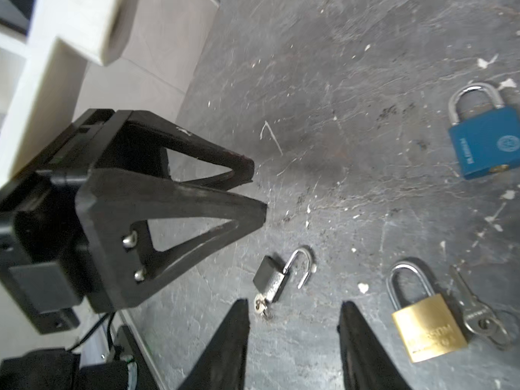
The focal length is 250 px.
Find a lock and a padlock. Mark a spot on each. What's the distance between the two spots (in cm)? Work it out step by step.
Lock: at (430, 332), depth ~ 15.3 cm
Padlock: at (493, 146), depth ~ 15.7 cm
Gap across the image ~ 11.3 cm
Depth gap = 15.7 - 15.3 = 0.4 cm
Straight-line distance = sqrt(gap across the image**2 + depth gap**2) = sqrt(11.3**2 + 0.4**2) = 11.3 cm
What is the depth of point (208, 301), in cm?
31.0
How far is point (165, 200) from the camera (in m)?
0.112
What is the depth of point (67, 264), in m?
0.099
